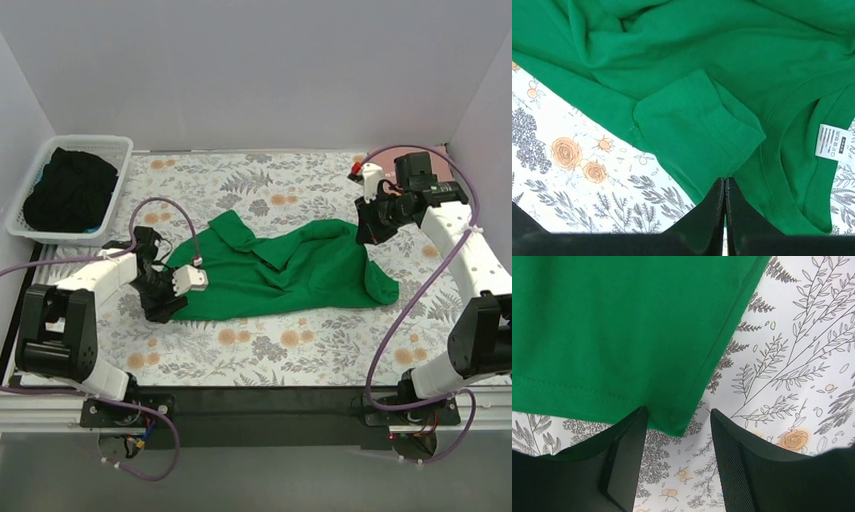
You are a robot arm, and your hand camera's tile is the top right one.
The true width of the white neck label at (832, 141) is 30 millimeters.
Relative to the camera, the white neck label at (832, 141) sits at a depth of 280 millimeters.
